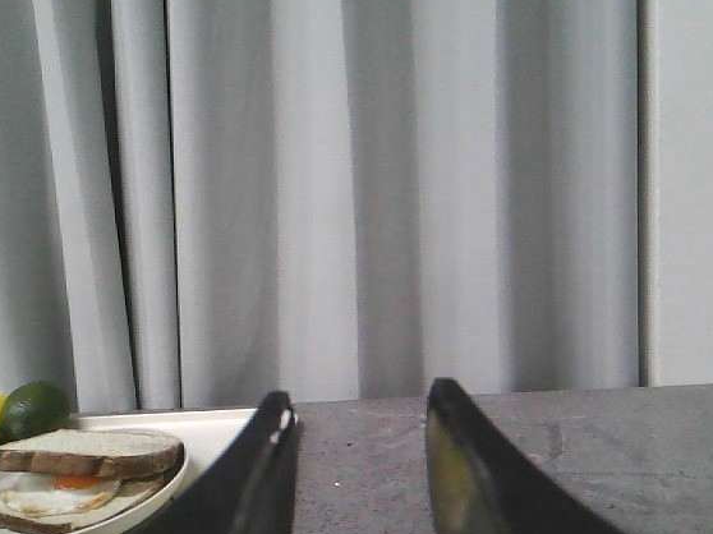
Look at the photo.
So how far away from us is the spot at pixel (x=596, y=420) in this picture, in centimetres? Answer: Roughly 65.2 centimetres.
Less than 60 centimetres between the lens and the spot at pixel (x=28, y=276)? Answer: No.
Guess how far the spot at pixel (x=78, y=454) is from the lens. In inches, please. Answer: 20.9 inches, roughly.
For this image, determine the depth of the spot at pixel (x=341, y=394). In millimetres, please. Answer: The depth is 782 millimetres.
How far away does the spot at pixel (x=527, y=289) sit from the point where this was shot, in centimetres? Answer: Depth: 74.7 centimetres.
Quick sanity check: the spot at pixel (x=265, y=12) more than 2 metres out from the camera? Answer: No.
